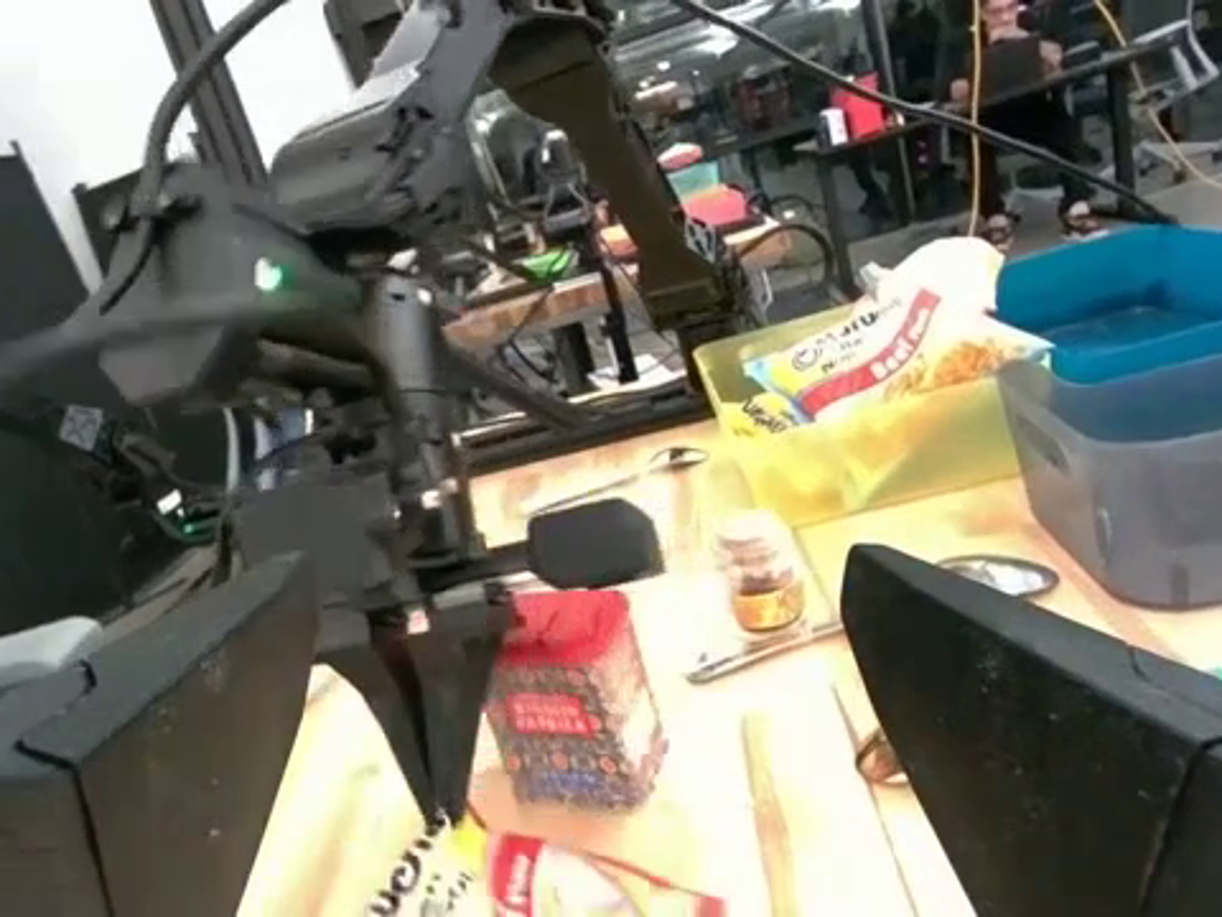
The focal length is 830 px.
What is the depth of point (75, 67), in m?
3.461
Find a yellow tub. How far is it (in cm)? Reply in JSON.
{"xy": [920, 447], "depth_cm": 48.8}
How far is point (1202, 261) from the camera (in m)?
0.596
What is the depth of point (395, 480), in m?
0.260
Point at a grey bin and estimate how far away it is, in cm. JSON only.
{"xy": [1179, 457], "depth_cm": 32.7}
